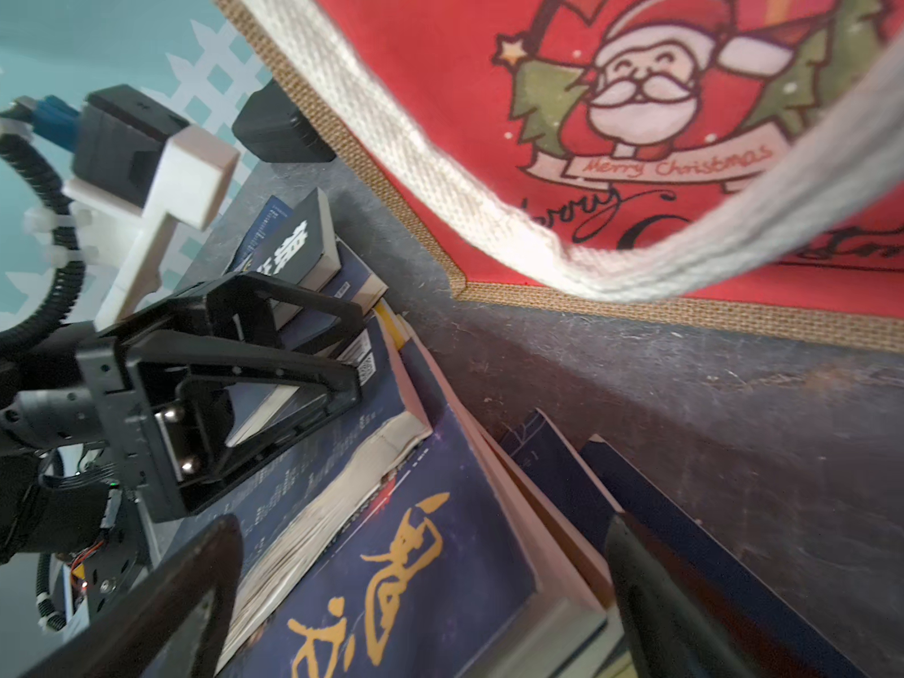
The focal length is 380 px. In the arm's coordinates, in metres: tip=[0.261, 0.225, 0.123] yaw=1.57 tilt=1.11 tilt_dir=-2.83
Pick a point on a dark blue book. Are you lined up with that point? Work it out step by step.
Dark blue book: pixel (274, 213)
Spot straight below the gripper: (460, 550)
Gap right in the picture ≈ -0.261 m
Gap up in the picture ≈ 0.334 m
Picture right, in the arm's axes = (cos(yaw), sin(yaw)) = (cos(1.57), sin(1.57)) = (0.001, 1.000)
Picture up, in the arm's axes = (-sin(yaw), cos(yaw)) = (-1.000, 0.001)
Move = gap right × picture right + gap up × picture up = -0.261 × (0.001, 1.000) + 0.334 × (-1.000, 0.001) = (-0.334, -0.261) m
New position = tip + move = (0.261, 0.225) + (-0.334, -0.261) = (-0.073, -0.036) m
Length of the move = √((-0.334)² + (-0.261)²) = 0.424 m
Lined up (within 0.02 m)? 0.424 ≥ 0.02, so no
